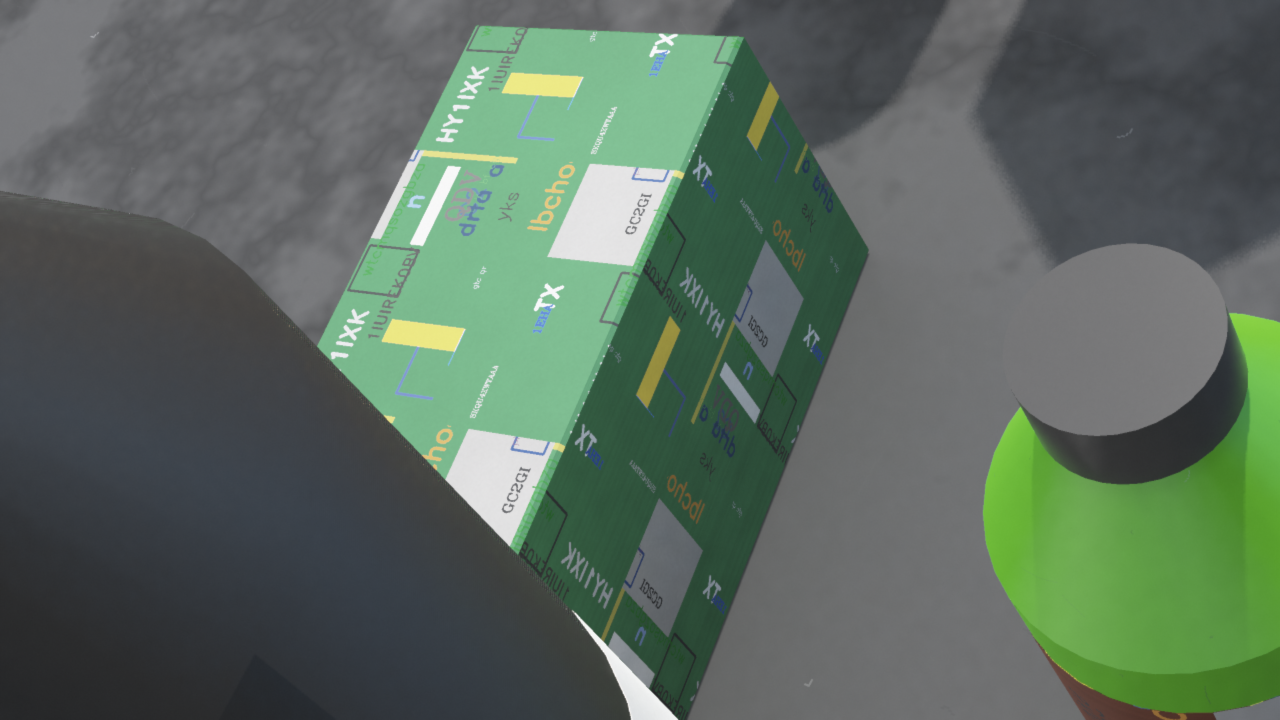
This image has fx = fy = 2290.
Prompt: Distance of the box near 607,318 from the lens? A rough figure will do.
Response: 42 cm

Prompt: distance from camera to the bottle near 1143,489? A rough figure will do.
Response: 31 cm

Prompt: Roughly how much farther back than pixel 405,508 is pixel 366,208? A rough figure will do.
Response: 34 cm

Prompt: Please report the distance between the lens and pixel 705,600. A rough figure will do.
Response: 46 cm

